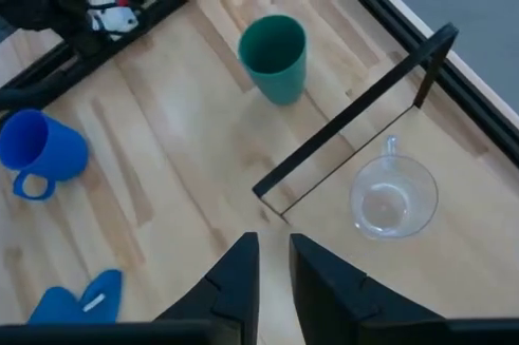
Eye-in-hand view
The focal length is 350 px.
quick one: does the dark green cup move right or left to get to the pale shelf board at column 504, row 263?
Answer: right
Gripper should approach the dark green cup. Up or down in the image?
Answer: up
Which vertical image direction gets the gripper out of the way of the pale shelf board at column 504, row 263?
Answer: up
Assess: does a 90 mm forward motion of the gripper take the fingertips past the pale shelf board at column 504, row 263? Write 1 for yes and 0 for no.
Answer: 0
